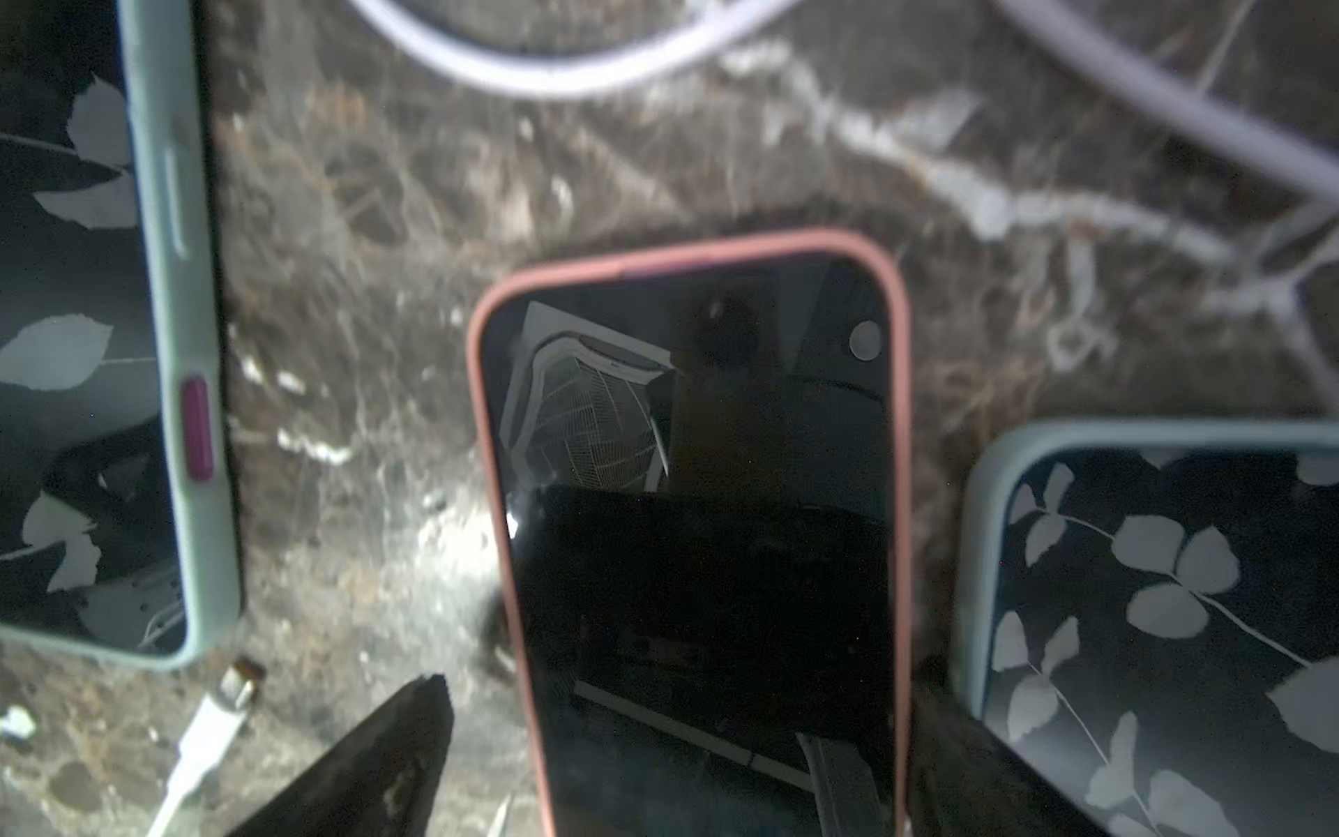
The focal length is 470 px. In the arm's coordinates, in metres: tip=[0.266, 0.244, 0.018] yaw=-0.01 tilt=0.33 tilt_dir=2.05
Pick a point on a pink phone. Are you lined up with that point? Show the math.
Pink phone: at (690, 385)
Going straight down, the gripper lands at: (665, 696)
Error right in the picture ≈ 0.005 m
Error up in the picture ≈ 0.059 m
Picture right, in the arm's axes = (cos(yaw), sin(yaw)) = (cos(-0.01), sin(-0.01)) = (1.000, -0.010)
Picture up, in the arm's axes = (-sin(yaw), cos(yaw)) = (0.010, 1.000)
Move = error right * picture right + error up * picture up = 0.005 * (1.000, -0.010) + 0.059 * (0.010, 1.000) = (0.006, 0.059) m
Target = tip + move = (0.266, 0.244) + (0.006, 0.059) = (0.272, 0.303) m
Length of the move = sqrt(0.006^2 + 0.059^2) = 0.059 m
Lined up (within 0.02 m)? 0.059 >= 0.02, so no
